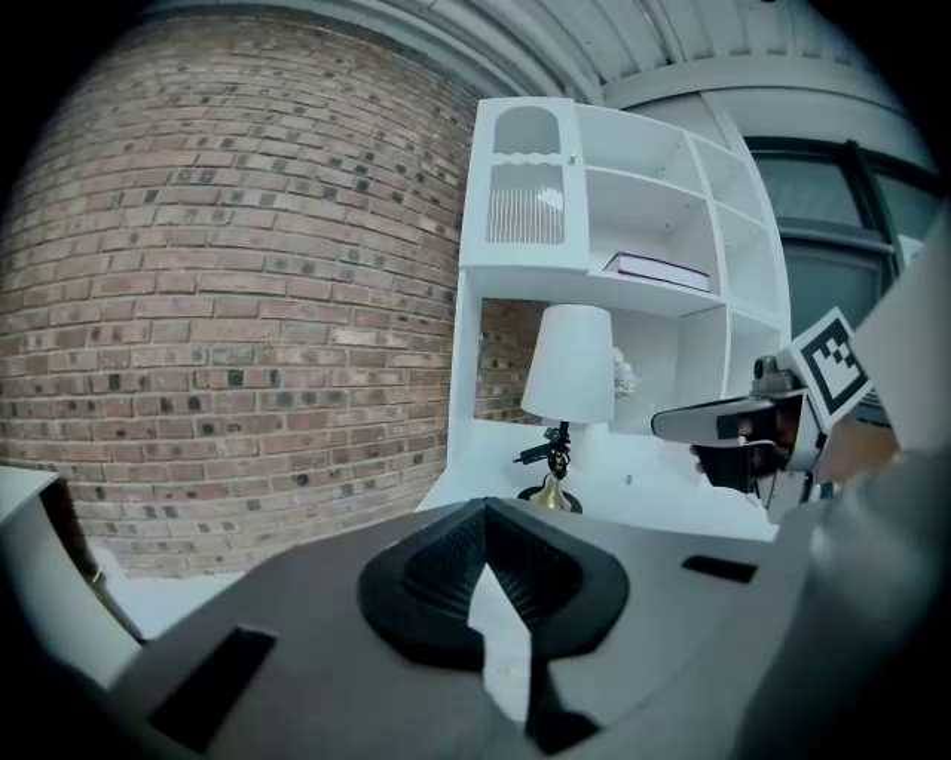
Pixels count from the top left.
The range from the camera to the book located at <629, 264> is 42.0 centimeters.
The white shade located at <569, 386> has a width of 12.2 centimeters.
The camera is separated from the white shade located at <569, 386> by 30.5 centimeters.
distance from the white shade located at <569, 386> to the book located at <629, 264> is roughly 36.6 centimeters
